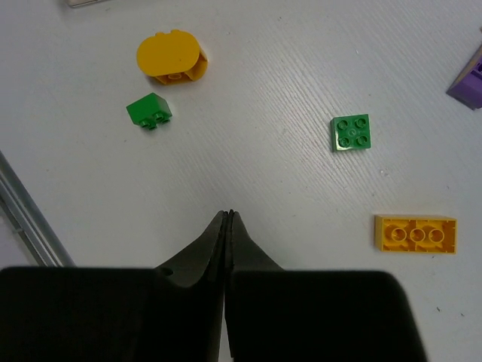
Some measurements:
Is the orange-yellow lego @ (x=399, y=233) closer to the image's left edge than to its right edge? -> no
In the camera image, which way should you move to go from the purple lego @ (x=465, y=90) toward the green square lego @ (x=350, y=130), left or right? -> left
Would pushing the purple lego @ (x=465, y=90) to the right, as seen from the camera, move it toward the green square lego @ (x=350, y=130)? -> no
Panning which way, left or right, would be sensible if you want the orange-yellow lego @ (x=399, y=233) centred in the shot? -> right
